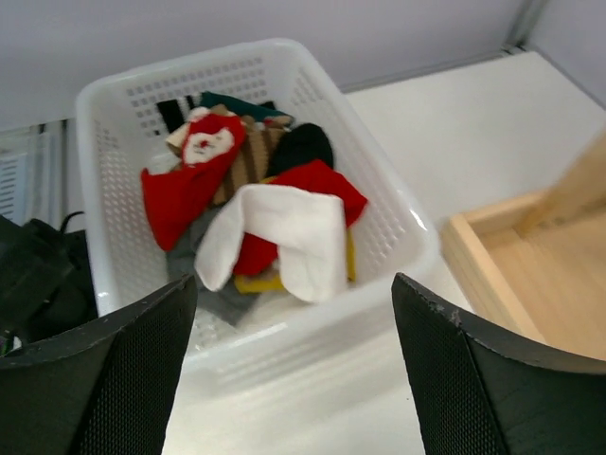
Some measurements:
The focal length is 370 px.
Say whether the white basket at (189, 62) is less than 60 cm from the pincer tips. Write 1 for yes and 0 for no. 1
lateral delta fingertips to the white sock at (284, 237) It comes to 1.2 cm left.
How much further along its pointing direction must the tool tip go to reach the level of the white sock at (284, 237)? Close to 12.7 cm.
